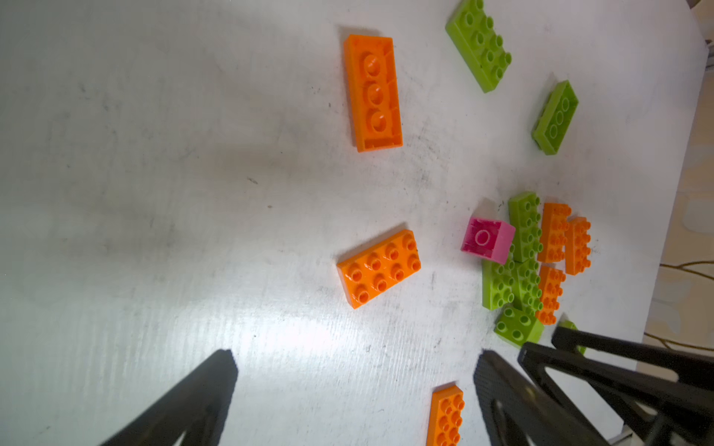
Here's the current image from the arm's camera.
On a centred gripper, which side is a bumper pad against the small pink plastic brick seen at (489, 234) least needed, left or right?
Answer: Left
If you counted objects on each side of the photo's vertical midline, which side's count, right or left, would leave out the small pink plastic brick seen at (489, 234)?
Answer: Left
